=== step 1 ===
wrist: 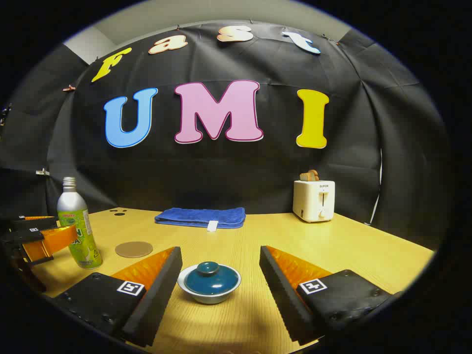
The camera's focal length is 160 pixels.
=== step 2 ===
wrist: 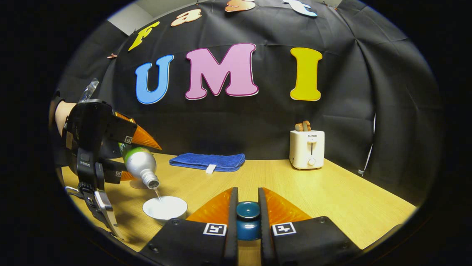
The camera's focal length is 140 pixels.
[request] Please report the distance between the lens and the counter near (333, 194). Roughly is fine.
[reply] 10 inches
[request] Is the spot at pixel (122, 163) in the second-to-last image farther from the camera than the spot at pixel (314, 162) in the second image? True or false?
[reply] True
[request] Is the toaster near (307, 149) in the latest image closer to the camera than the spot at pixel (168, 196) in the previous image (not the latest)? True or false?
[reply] True
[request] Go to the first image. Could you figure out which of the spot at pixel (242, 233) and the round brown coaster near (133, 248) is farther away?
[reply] The spot at pixel (242, 233)
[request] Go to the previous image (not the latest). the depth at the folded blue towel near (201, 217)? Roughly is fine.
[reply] 24 inches
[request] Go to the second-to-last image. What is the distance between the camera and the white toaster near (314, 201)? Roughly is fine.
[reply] 21 inches
